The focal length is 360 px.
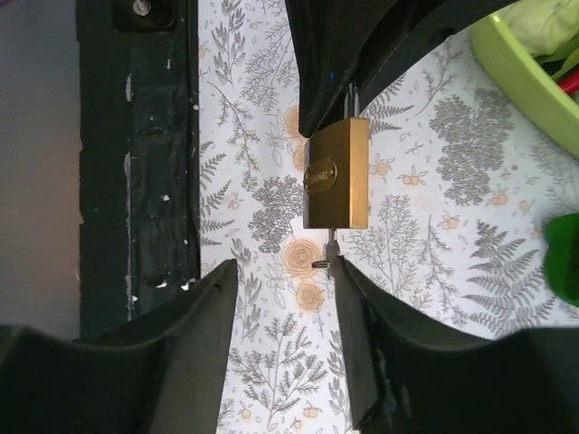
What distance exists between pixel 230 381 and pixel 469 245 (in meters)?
0.29

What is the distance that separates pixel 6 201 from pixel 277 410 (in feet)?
1.22

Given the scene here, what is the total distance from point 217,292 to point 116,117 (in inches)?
13.96

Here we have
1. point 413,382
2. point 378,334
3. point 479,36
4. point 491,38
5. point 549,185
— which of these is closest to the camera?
point 413,382

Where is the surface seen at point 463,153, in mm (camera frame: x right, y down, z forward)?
(187, -73, 379)

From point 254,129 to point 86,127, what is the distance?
18.6cm

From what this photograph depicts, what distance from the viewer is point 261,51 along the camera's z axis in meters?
0.39

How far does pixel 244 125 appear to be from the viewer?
38.4 centimetres

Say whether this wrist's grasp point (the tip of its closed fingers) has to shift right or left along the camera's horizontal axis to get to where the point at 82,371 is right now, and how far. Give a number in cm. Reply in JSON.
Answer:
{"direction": "left", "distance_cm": 2.5}

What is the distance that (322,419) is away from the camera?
14.49 inches

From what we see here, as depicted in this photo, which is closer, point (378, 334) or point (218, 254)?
point (378, 334)

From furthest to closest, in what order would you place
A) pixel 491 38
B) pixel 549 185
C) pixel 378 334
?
pixel 549 185
pixel 491 38
pixel 378 334

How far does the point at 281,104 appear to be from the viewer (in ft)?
1.26

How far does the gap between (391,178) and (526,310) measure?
199mm

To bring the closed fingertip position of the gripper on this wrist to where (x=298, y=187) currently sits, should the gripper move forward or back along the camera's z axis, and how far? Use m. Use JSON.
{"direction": "forward", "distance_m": 0.231}

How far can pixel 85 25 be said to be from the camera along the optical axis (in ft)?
1.30

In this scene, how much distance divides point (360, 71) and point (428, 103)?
27.1 centimetres

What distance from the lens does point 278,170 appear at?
0.38m

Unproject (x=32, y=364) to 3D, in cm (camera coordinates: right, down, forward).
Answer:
(-2.7, 1.5, 3.6)

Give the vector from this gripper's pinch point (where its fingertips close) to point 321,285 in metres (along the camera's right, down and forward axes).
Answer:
(0.035, 0.049, 0.226)

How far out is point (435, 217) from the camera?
1.235 ft

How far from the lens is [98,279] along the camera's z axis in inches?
14.92

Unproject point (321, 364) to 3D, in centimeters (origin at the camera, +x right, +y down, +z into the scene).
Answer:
(3.3, 15.1, 37.1)

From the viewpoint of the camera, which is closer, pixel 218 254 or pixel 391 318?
pixel 391 318

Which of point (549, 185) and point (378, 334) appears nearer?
point (378, 334)

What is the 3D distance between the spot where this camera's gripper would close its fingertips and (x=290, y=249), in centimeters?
22.8

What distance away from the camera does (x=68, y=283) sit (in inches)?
14.97
